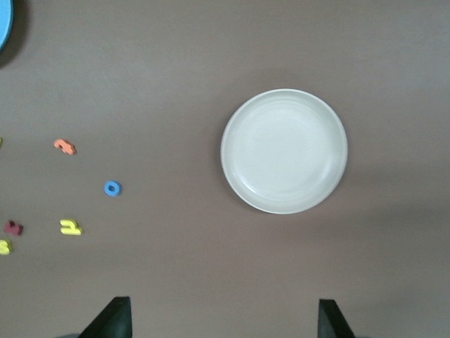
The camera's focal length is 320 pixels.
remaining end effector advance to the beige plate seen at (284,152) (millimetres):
372
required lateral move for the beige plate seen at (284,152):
right
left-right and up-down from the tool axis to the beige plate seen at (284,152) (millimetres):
74 right, 80 up
